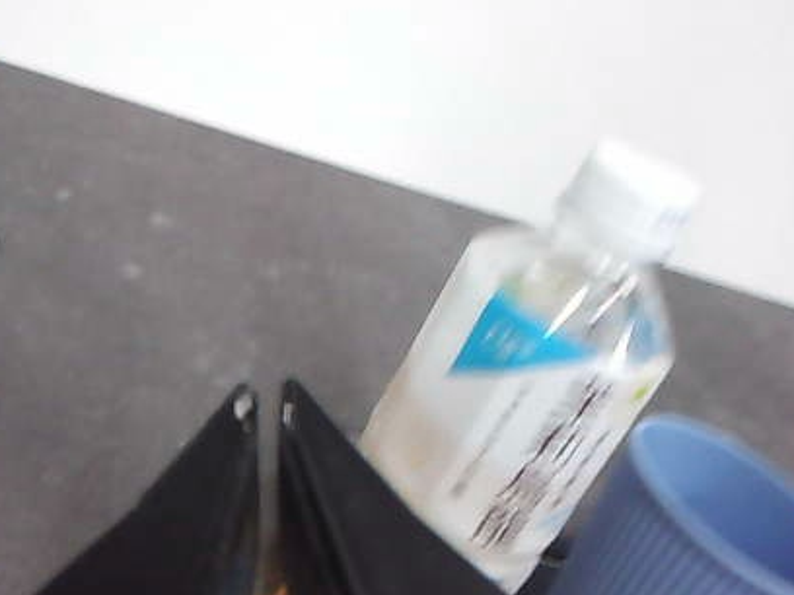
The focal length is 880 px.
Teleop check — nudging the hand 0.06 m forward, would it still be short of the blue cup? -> Yes
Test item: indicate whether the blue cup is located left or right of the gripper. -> right
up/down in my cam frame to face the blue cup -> down
